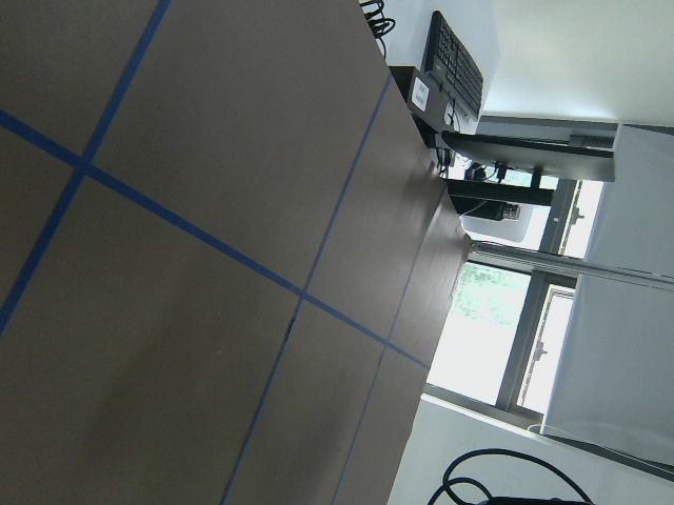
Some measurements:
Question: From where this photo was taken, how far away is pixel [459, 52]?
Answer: 1256 millimetres

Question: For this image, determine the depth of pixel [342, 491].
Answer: 1033 millimetres

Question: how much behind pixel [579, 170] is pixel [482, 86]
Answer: 449 millimetres

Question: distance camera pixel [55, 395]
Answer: 422 millimetres

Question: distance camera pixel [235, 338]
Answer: 618 millimetres

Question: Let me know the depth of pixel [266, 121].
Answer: 582 millimetres

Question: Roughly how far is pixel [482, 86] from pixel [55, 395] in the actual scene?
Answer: 1407 millimetres

